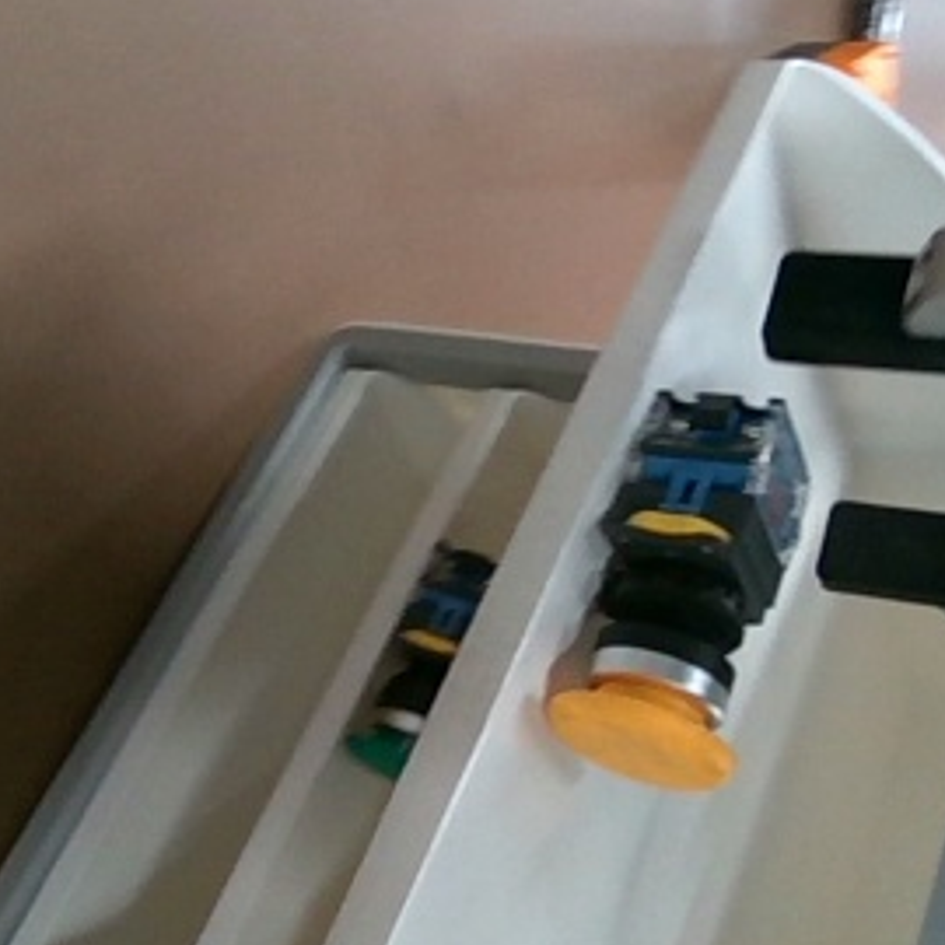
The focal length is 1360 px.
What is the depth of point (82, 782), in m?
0.456
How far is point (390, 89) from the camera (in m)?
0.548
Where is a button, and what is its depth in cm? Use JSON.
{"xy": [684, 593], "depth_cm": 29.2}
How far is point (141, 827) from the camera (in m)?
0.460
